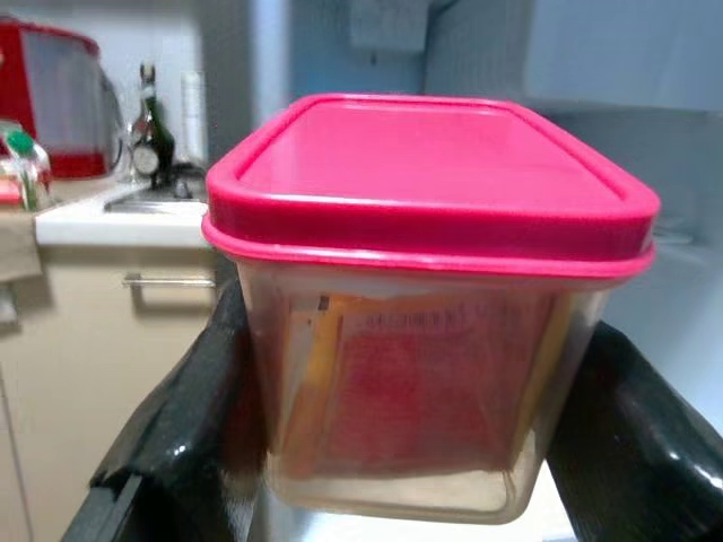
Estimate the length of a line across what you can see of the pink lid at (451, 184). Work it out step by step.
Physical span ~ 6.0 cm
Edge pixels: (209, 172), (655, 195)
Apparent span = sqrt((655 - 209)**2 + (195 - 172)**2) = 447 px
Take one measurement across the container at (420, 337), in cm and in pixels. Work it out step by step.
Physical span ~ 9.5 cm
Edge pixels: (406, 516), (440, 98)
Apparent span = sqrt((440 - 406)**2 + (516 - 98)**2) = 419 px
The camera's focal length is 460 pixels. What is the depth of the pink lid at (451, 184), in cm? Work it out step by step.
Distance = focal length * physical span / apparent span = 460 * 6.0 / 447 = 6.2 cm
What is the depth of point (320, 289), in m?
0.062
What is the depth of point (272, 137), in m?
0.086
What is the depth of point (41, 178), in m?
0.596
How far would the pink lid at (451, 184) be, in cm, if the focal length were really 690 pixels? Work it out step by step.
Distance = focal length * physical span / apparent span = 690 * 6.0 / 447 = 9.3 cm
